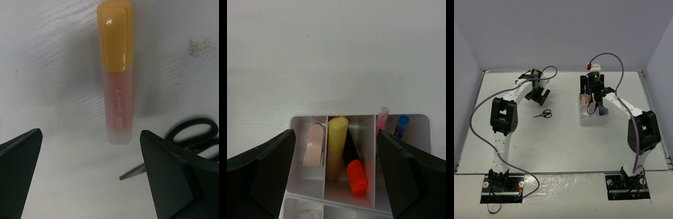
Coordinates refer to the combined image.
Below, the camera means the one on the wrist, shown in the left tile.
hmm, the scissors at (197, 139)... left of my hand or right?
Right.

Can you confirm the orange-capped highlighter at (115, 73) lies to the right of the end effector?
Yes.

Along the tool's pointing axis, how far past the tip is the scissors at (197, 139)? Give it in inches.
0.2 in.

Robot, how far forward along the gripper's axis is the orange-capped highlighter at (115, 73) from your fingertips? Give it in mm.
24 mm.

